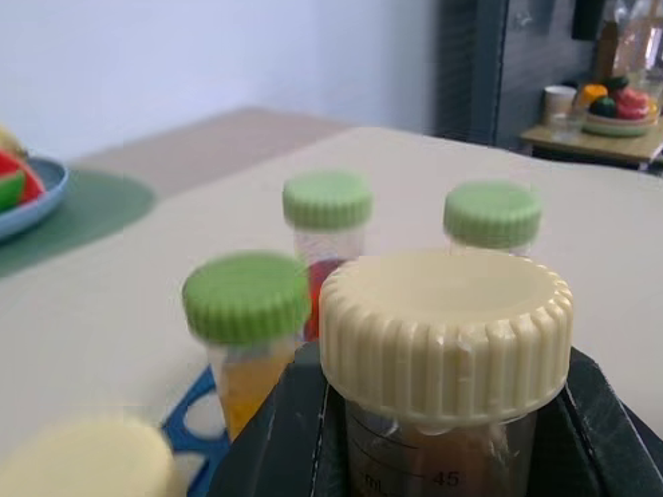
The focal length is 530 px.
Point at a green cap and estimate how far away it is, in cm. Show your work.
Location: (248, 298)
Edges: (185, 310), (308, 286)
Span in the image = sqrt((308 - 185)^2 + (310 - 286)^2) = 125 px
Real span ≈ 3.4 cm
Distance = focal length * real span / span in the image = 530 * 3.4 / 125 = 14.4 cm
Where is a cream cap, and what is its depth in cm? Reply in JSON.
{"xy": [441, 338], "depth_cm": 5.7}
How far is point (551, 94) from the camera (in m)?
1.147
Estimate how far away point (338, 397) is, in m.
0.076
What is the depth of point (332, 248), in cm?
20.0
